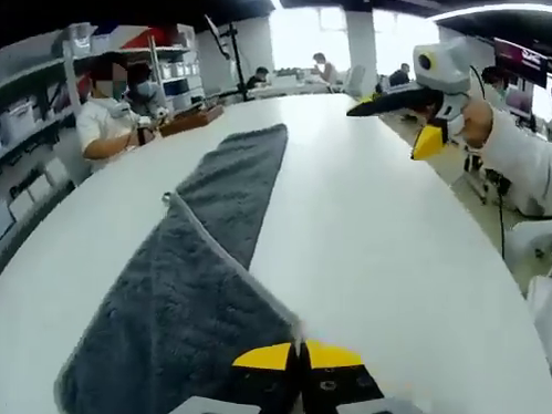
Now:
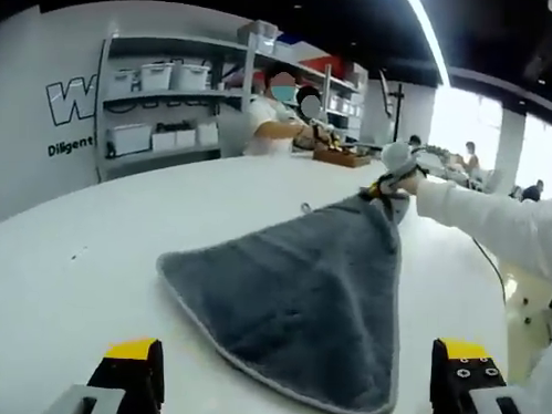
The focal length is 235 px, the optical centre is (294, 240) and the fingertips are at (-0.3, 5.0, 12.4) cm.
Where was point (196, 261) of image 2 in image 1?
[83, 364]
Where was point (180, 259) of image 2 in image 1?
[70, 374]
